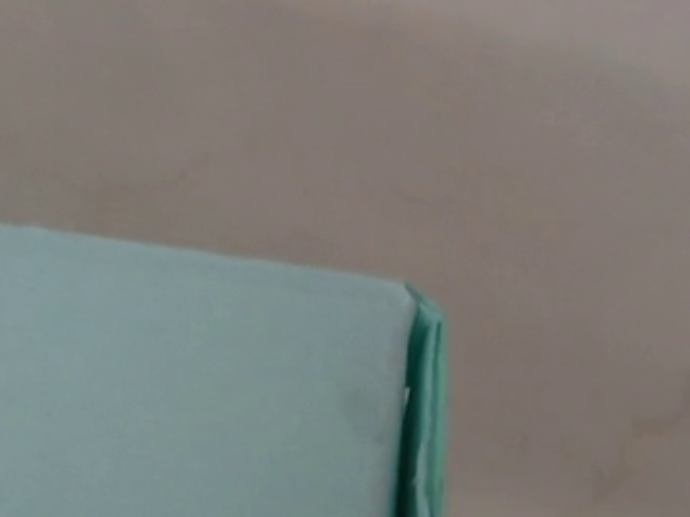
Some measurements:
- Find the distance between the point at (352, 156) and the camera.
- 7.6 inches
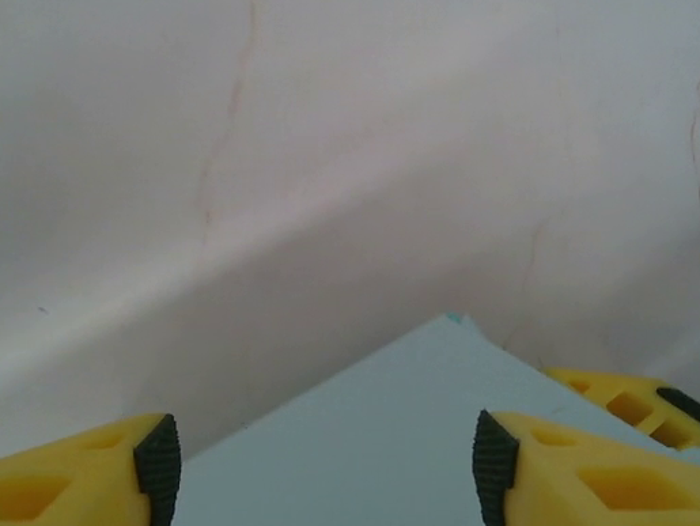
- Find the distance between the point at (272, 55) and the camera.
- 10.1 inches
